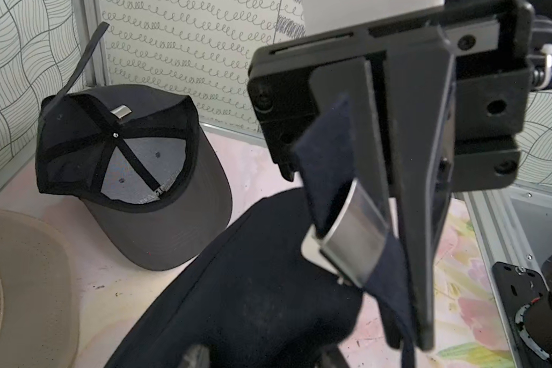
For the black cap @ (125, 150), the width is 0.20 m.
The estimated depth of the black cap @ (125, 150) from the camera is 0.56 m.
